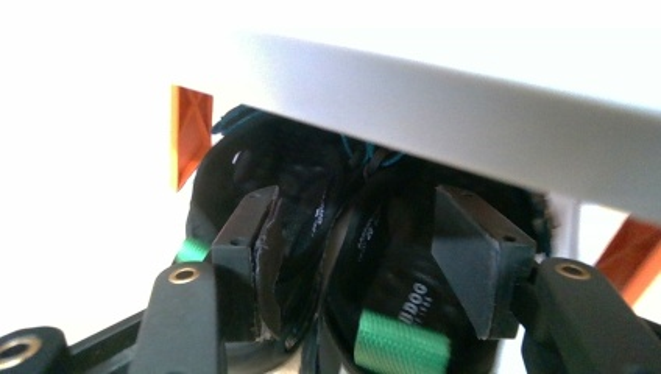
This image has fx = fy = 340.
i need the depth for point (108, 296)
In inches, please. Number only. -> 7.5
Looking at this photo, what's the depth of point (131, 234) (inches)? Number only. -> 8.3
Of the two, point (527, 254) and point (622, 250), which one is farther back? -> point (622, 250)
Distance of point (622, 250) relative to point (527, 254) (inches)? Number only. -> 4.4
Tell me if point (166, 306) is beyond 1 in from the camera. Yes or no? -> Yes
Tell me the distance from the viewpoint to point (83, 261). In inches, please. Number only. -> 8.0
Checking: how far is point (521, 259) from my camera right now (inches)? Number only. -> 2.8
